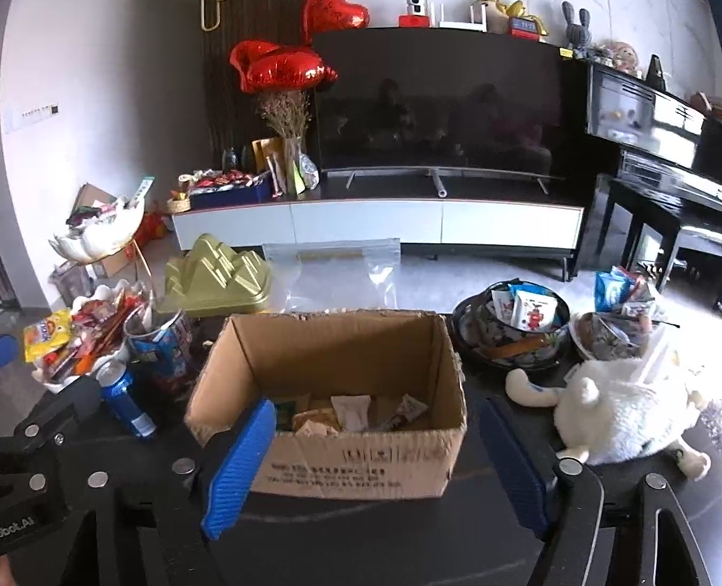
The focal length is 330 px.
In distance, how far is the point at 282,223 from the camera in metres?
1.409

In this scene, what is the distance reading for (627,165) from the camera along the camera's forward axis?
95.9 centimetres

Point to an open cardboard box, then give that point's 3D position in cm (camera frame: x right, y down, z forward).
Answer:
(351, 454), at (-0.9, 12.6, 23.7)

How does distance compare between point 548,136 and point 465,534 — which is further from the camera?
point 548,136

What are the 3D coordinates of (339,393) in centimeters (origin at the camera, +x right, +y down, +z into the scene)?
(-2.9, 13.1, 41.5)

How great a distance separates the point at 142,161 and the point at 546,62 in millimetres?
3002

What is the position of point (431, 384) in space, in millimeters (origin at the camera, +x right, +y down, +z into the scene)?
(84, 110, 379)

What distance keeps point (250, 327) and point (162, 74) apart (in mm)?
3321

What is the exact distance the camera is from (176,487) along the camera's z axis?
67 millimetres

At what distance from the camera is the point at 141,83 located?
1964 mm

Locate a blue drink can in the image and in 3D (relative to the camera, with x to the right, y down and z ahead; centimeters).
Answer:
(127, 400), at (-31.1, 13.7, 33.7)

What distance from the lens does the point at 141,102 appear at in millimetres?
2038

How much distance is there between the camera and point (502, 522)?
26.5 centimetres

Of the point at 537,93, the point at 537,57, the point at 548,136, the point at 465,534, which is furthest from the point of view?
the point at 548,136

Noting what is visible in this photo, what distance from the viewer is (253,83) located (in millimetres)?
1111

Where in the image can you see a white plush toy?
(623,411)

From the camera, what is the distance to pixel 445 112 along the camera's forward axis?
1.337 meters

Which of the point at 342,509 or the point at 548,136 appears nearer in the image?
the point at 342,509

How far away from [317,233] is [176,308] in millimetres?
1003

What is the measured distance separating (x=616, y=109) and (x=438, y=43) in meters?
0.905
